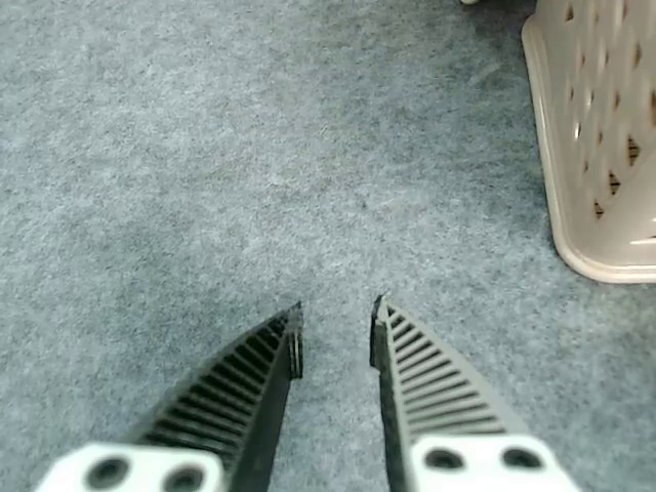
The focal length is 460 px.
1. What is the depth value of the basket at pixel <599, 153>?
The z-distance from the camera to the basket at pixel <599, 153> is 137 millimeters.
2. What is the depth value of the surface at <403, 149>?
The z-distance from the camera to the surface at <403, 149> is 204 millimeters.
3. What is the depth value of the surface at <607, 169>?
The z-distance from the camera to the surface at <607, 169> is 132 millimeters.
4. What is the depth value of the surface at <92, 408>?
The z-distance from the camera to the surface at <92, 408> is 179 millimeters.
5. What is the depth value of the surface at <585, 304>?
The z-distance from the camera to the surface at <585, 304> is 160 millimeters.
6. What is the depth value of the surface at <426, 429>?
The z-distance from the camera to the surface at <426, 429> is 81 millimeters.
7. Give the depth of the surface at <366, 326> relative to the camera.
The image puts the surface at <366, 326> at a depth of 170 millimeters.
